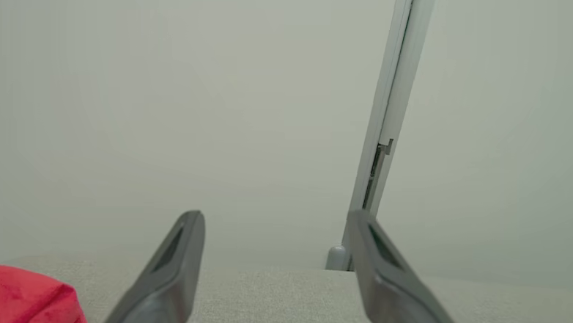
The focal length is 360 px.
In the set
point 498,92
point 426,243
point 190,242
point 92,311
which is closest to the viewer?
point 190,242

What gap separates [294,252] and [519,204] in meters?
0.532

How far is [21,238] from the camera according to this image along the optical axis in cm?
75.8

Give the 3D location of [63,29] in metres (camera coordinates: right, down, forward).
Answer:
(-0.399, -0.235, 0.652)

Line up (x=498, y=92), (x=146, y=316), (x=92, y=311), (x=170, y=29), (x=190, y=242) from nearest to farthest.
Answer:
(x=146, y=316) → (x=190, y=242) → (x=92, y=311) → (x=170, y=29) → (x=498, y=92)

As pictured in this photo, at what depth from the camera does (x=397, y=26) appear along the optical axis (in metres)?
0.697

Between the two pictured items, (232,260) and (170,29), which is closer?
(170,29)

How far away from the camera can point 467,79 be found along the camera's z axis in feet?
2.397

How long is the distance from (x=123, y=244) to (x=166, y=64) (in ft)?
1.306

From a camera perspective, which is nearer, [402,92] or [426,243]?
[402,92]

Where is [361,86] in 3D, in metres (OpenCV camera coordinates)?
(0.147, -0.145, 0.723)

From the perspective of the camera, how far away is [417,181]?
2.580 ft

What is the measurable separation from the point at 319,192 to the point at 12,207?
0.656m

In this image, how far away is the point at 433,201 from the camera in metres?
0.802

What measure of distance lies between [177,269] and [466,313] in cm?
44.4

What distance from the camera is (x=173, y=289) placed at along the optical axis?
7.2 cm

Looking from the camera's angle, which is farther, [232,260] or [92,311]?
[232,260]

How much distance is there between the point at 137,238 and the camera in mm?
777

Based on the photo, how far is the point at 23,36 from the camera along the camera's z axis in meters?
0.649

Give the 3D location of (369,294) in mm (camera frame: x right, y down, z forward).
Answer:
(19, 30, 79)

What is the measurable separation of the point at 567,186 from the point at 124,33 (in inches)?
39.05

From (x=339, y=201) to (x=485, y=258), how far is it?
40.2 centimetres

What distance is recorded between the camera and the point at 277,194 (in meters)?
0.773
